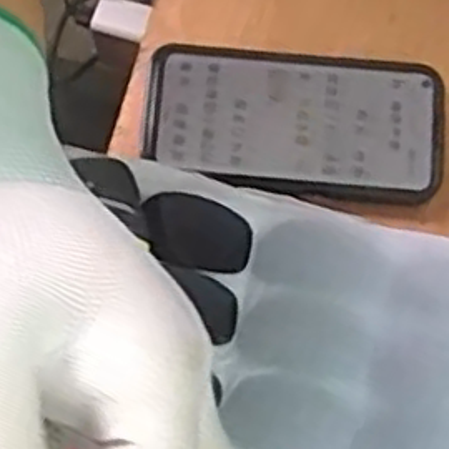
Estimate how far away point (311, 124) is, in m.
0.539
